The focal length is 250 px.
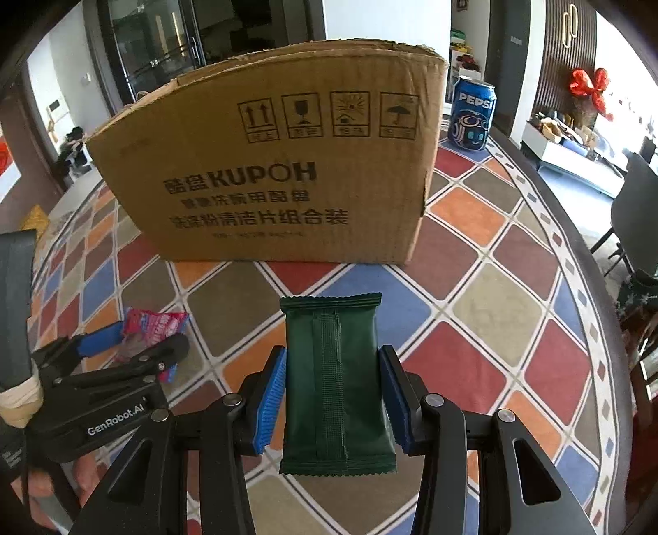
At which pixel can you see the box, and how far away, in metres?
[280, 173], 0.125 metres

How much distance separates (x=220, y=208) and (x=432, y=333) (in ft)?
0.538

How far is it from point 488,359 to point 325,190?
15.2 cm

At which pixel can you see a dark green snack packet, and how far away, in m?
(335, 391), 0.104 m

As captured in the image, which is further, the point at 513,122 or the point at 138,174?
the point at 513,122

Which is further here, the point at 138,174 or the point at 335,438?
the point at 138,174

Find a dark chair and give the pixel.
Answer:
(633,197)

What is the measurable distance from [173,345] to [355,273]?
14.3 cm

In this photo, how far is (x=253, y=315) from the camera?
178 millimetres

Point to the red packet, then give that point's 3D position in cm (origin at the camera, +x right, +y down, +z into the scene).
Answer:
(156,325), at (-13.5, 3.2, 15.9)

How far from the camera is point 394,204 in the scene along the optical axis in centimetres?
13.7

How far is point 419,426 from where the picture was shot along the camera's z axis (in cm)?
6.6

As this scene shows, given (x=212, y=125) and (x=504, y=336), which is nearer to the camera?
(x=212, y=125)

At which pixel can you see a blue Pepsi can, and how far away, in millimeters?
(471,115), 249 millimeters

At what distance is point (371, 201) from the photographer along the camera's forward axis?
0.138 m

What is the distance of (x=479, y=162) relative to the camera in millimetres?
279

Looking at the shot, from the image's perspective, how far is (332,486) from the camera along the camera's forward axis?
0.112m

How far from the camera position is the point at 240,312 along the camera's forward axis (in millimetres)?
180

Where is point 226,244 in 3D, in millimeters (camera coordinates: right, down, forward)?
(-83, -31, 185)

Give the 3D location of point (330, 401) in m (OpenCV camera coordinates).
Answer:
(-0.001, 0.051, 0.101)

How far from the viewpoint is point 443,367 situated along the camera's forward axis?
0.146 metres

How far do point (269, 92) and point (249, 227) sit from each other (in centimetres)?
9.7
